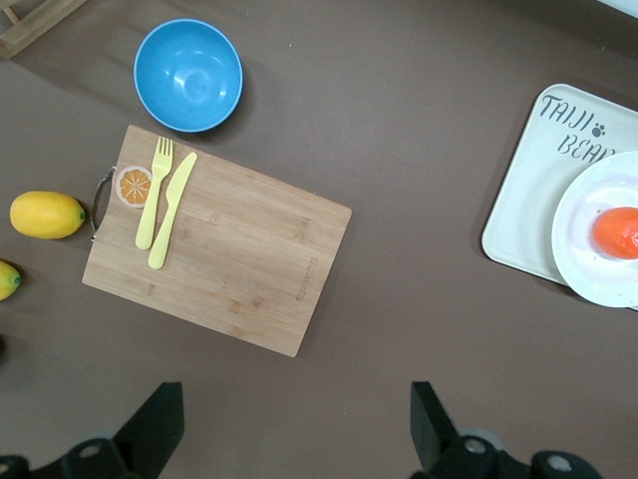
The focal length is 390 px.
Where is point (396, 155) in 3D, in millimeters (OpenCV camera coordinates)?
(106, -127, 553)

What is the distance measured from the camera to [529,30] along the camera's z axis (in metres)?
0.54

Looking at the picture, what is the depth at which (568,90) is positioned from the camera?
0.55 m

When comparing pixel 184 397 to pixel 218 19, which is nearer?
pixel 218 19

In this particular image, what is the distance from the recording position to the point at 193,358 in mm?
584

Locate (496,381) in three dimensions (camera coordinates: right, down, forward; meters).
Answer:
(0.274, 0.216, 0.603)

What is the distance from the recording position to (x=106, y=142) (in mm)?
539

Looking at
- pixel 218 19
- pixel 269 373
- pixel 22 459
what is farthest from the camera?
pixel 269 373

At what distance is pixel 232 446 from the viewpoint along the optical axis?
60.5cm

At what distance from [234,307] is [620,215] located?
56.1 centimetres

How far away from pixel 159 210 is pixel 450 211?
418 millimetres

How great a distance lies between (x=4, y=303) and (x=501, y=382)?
0.76m

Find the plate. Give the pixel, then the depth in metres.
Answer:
(584, 262), 0.581 metres

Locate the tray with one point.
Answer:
(522,214)

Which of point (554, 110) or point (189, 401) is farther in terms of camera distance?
point (189, 401)

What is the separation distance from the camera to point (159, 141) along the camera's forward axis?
0.53 meters

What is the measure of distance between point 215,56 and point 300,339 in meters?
0.41

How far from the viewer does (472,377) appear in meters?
0.60

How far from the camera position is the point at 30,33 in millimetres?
510
